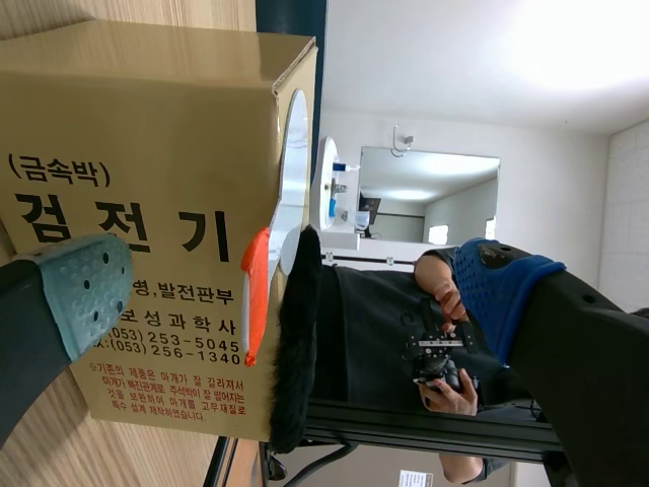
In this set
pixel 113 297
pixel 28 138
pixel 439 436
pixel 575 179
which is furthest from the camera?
pixel 575 179

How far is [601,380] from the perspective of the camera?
0.066 meters

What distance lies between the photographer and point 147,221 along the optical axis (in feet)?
0.438

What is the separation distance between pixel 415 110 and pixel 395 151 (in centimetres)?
30.1

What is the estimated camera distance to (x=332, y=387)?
0.990 m

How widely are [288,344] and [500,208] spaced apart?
275.5 centimetres

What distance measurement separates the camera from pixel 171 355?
0.171 meters

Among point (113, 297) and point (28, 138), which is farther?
point (28, 138)

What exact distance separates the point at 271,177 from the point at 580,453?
0.099m

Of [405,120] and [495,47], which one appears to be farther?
[405,120]

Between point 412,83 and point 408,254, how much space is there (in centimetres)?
110.2

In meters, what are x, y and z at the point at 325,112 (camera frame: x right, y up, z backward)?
(-0.038, 0.890, -2.728)

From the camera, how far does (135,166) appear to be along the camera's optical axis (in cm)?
12.3

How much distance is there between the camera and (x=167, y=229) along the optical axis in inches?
5.29

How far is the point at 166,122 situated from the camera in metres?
0.114

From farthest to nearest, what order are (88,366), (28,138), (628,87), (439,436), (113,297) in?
(628,87)
(439,436)
(88,366)
(28,138)
(113,297)

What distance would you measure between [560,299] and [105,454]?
26.7 centimetres

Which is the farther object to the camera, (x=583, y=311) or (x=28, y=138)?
(x=28, y=138)

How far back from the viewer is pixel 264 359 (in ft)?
0.547

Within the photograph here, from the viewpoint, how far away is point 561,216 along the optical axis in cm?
261.6

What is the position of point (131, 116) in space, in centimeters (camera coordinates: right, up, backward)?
(-5.8, 3.6, -11.4)

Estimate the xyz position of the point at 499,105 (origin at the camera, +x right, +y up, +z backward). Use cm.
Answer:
(101.5, 82.1, -236.7)

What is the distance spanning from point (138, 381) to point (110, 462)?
0.101m
